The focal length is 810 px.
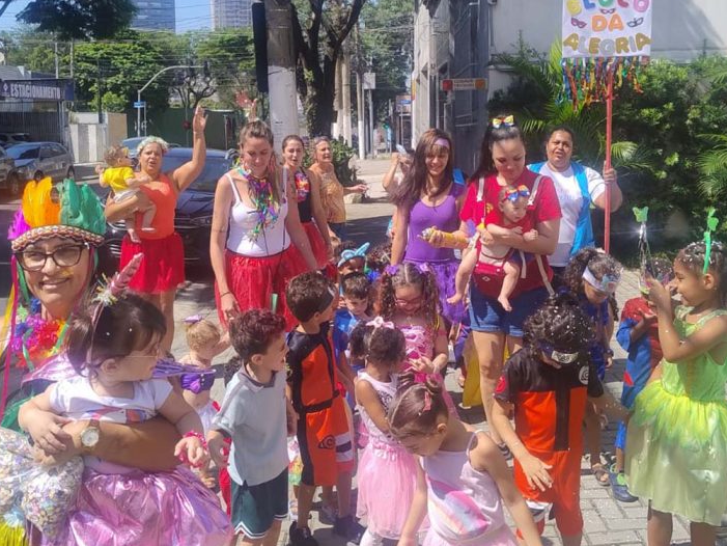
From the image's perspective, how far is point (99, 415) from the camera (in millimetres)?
2286

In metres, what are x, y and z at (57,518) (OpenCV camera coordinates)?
(-0.82, 0.66, 2.19)

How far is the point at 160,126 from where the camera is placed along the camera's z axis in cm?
5904

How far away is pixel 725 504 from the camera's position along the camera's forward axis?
10.1 feet

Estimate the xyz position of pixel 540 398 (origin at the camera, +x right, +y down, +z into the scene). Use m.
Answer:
(0.68, 0.48, 3.13)

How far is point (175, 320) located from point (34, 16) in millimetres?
19958

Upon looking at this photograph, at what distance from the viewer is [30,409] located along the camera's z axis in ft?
7.35

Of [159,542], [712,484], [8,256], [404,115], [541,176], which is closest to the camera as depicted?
[159,542]

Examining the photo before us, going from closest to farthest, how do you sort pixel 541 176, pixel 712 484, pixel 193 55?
pixel 712 484 < pixel 541 176 < pixel 193 55

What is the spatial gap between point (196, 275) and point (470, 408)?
594 centimetres

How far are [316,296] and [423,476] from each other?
1.03m

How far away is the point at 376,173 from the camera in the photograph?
3254 cm

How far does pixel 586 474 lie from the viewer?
4.51 m

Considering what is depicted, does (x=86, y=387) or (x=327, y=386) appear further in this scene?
(x=327, y=386)

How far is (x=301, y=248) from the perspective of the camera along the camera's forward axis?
483 cm

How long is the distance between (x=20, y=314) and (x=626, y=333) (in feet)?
9.37

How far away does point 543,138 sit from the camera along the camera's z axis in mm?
10888

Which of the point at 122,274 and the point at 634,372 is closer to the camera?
the point at 122,274

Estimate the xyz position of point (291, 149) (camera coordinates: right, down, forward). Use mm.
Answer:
(-542, -930, 6170)

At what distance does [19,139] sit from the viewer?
33.3 meters

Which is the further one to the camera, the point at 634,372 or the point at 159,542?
the point at 634,372

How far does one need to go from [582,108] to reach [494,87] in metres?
2.00

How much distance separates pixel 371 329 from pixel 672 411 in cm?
127
